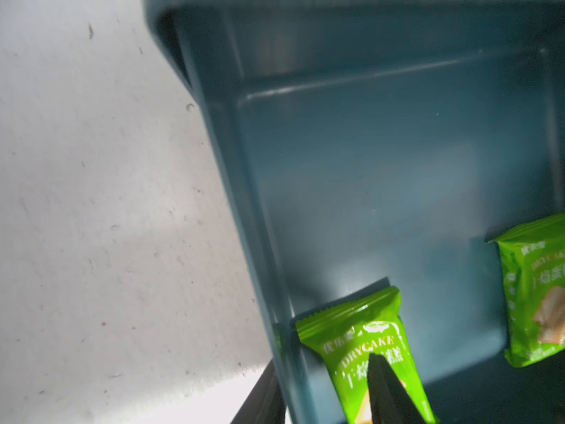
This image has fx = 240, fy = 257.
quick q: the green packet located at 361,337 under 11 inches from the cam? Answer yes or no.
Yes
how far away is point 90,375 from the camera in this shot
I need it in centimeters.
Approx. 11.6 centimeters
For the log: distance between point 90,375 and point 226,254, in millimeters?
Approx. 79 millimeters
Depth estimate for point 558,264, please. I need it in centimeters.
Approx. 11.8 centimeters
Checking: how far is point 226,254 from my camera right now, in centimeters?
Approx. 12.0 centimeters
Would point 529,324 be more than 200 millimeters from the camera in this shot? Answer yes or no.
No
